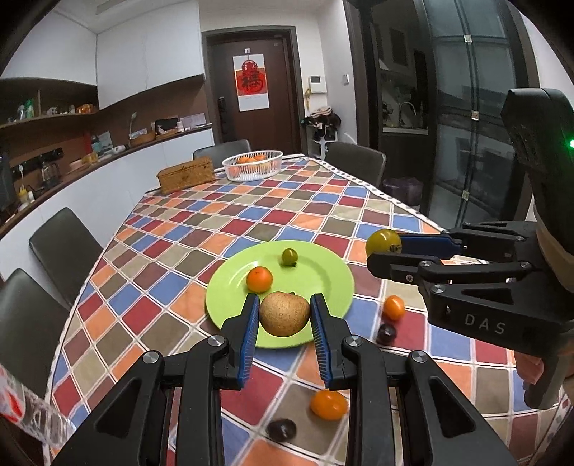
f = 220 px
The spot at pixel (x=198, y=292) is 0.0cm above the table.
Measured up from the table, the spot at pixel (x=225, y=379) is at 18.0cm.
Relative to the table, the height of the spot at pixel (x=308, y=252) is 1.7cm.
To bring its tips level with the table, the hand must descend 14.8cm.
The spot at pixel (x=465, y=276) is 18.3cm above the table.
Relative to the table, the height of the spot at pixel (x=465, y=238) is 17.4cm.
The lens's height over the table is 24.9cm.
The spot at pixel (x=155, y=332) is 0.0cm above the table.
